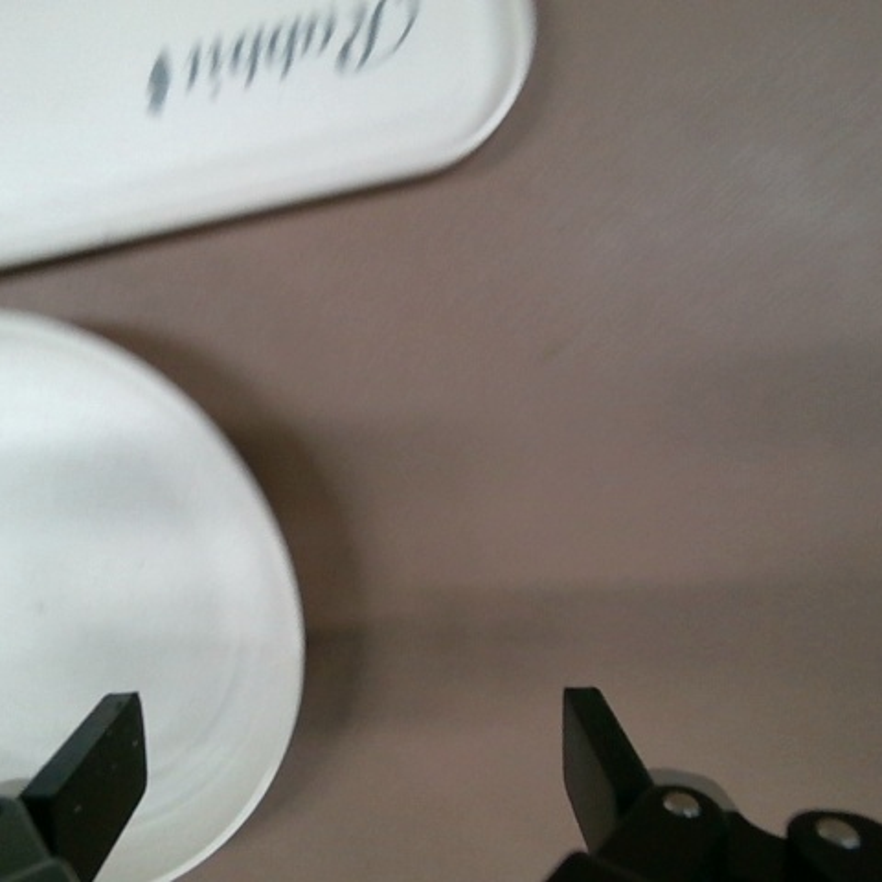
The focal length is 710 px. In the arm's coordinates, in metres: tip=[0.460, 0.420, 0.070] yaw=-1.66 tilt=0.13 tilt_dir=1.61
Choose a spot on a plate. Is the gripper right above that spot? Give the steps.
Plate: at (43, 537)
Spot straight below the gripper: (393, 596)
Error right in the image: about -0.118 m
Error up in the image: about 0.020 m
Image right, in the arm's axes = (cos(yaw), sin(yaw)) = (cos(-1.66), sin(-1.66)) = (-0.089, -0.996)
Image up, in the arm's axes = (-sin(yaw), cos(yaw)) = (0.996, -0.089)
Move = error right * image right + error up * image up = -0.118 * (-0.089, -0.996) + 0.020 * (0.996, -0.089) = (0.030, 0.116) m
New position = tip + move = (0.460, 0.420) + (0.030, 0.116) = (0.490, 0.536) m
Distance to move = sqrt(0.030^2 + 0.116^2) = 0.120 m
Lined up (within 0.02 m)? 0.120 >= 0.02, so no
